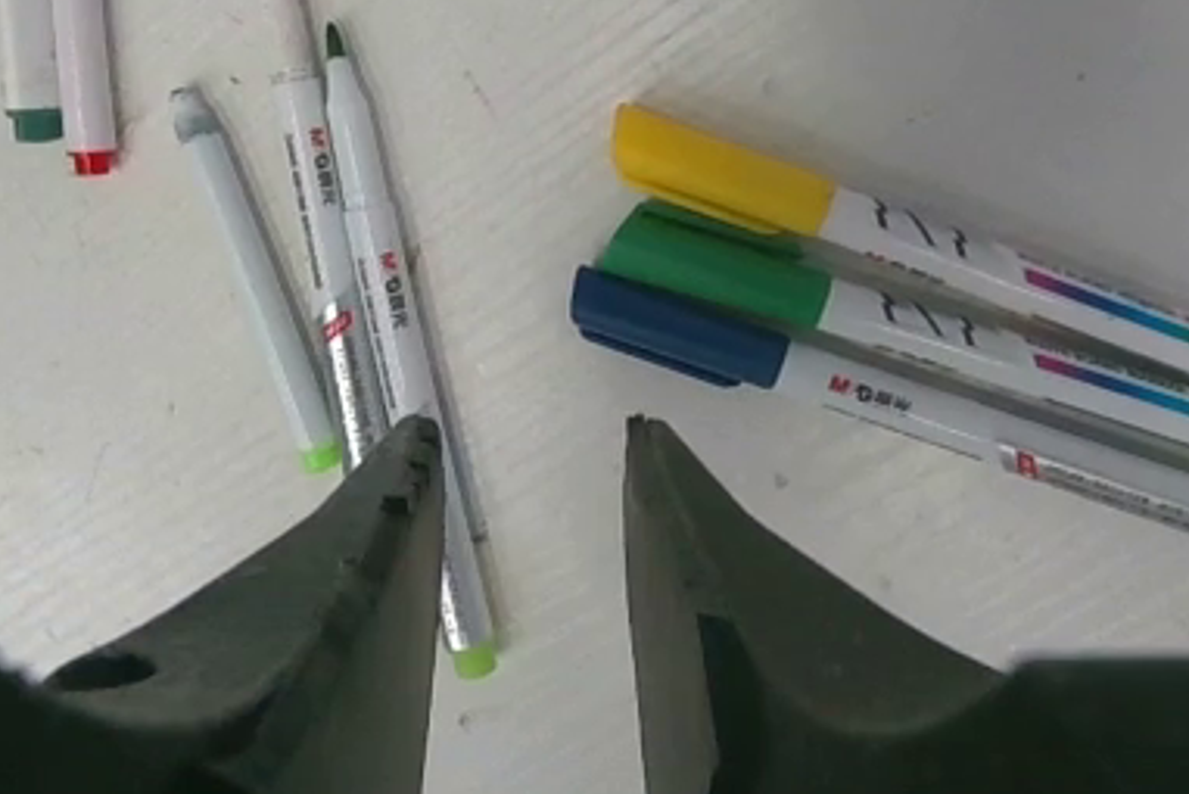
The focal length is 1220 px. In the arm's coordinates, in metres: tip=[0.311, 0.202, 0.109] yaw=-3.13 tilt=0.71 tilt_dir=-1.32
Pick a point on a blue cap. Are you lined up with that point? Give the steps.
Blue cap: at (670, 331)
Where the gripper would land if lowered vertically: (625, 316)
Error right in the image ≈ 0.009 m
Error up in the image ≈ -0.003 m
Image right, in the arm's axes = (cos(yaw), sin(yaw)) = (cos(-3.13), sin(-3.13)) = (-1.000, -0.012)
Image up, in the arm's axes = (-sin(yaw), cos(yaw)) = (0.012, -1.000)
Move = error right * image right + error up * image up = 0.009 * (-1.000, -0.012) + (-0.003) * (0.012, -1.000) = (-0.009, 0.003) m
Target = tip + move = (0.311, 0.202) + (-0.009, 0.003) = (0.302, 0.205) m
Distance to move = sqrt((-0.009)^2 + 0.003^2) = 0.009 m
Lined up (within 0.02 m)? 0.009 < 0.02, so yes
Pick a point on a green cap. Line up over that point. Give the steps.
Green cap: at (751, 275)
Where the gripper would land if lowered vertically: (625, 316)
Error right in the image ≈ 0.023 m
Error up in the image ≈ 0.008 m
Image right, in the arm's axes = (cos(yaw), sin(yaw)) = (cos(-3.13), sin(-3.13)) = (-1.000, -0.012)
Image up, in the arm's axes = (-sin(yaw), cos(yaw)) = (0.012, -1.000)
Move = error right * image right + error up * image up = 0.023 * (-1.000, -0.012) + 0.008 * (0.012, -1.000) = (-0.023, -0.008) m
Target = tip + move = (0.311, 0.202) + (-0.023, -0.008) = (0.288, 0.194) m
Distance to move = sqrt((-0.023)^2 + (-0.008)^2) = 0.024 m
Already lined up (within 0.02 m)? 0.024 >= 0.02, so no
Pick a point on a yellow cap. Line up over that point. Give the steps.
Yellow cap: at (670, 160)
Where the gripper would land if lowered vertically: (625, 316)
Error right in the image ≈ 0.008 m
Error up in the image ≈ 0.029 m
Image right, in the arm's axes = (cos(yaw), sin(yaw)) = (cos(-3.13), sin(-3.13)) = (-1.000, -0.012)
Image up, in the arm's axes = (-sin(yaw), cos(yaw)) = (0.012, -1.000)
Move = error right * image right + error up * image up = 0.008 * (-1.000, -0.012) + 0.029 * (0.012, -1.000) = (-0.008, -0.029) m
Target = tip + move = (0.311, 0.202) + (-0.008, -0.029) = (0.303, 0.173) m
Distance to move = sqrt((-0.008)^2 + (-0.029)^2) = 0.030 m
Already lined up (within 0.02 m)? 0.030 >= 0.02, so no
